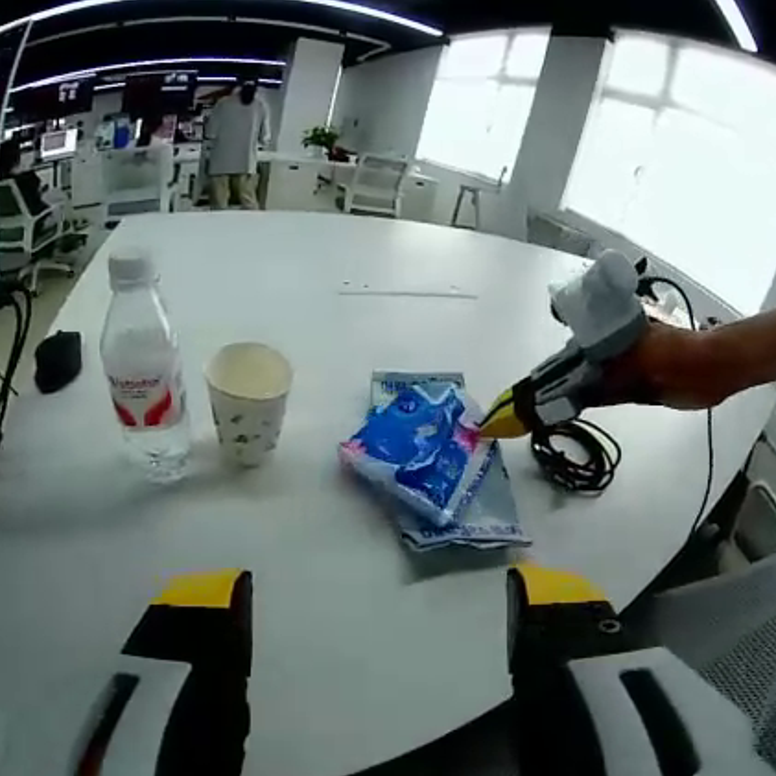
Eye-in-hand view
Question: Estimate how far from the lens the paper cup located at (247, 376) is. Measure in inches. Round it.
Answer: Depth: 12 inches.

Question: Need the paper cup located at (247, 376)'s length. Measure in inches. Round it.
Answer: About 4 inches.

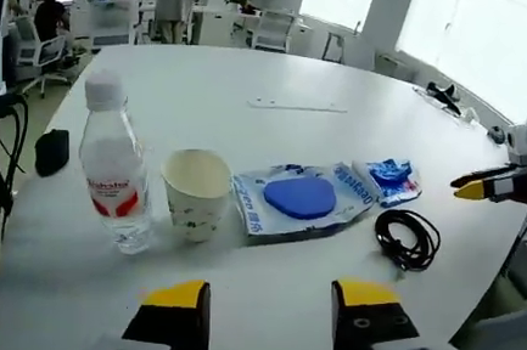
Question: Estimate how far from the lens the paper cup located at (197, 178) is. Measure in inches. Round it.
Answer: Depth: 10 inches.

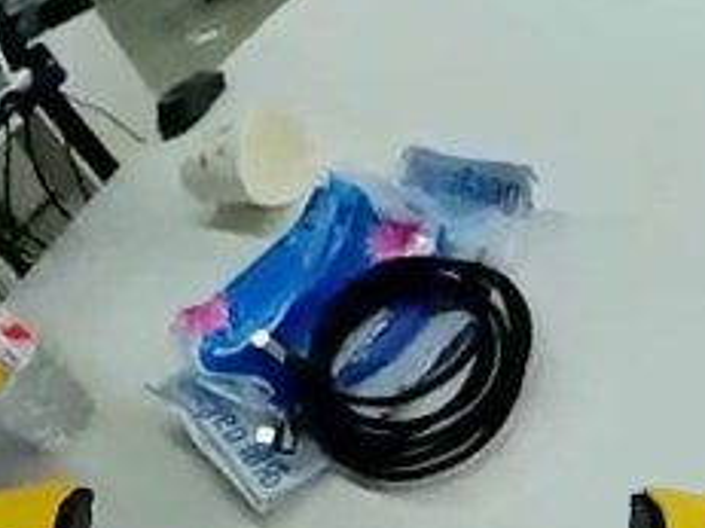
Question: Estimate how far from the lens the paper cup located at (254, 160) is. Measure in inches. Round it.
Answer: Depth: 17 inches.

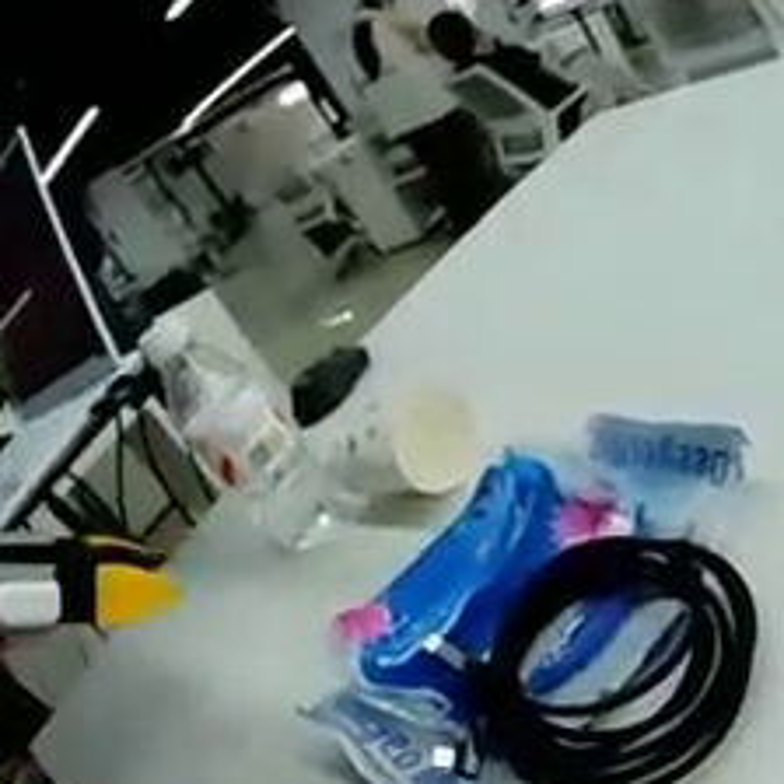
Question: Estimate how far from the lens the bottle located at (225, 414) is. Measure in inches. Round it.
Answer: Depth: 17 inches.

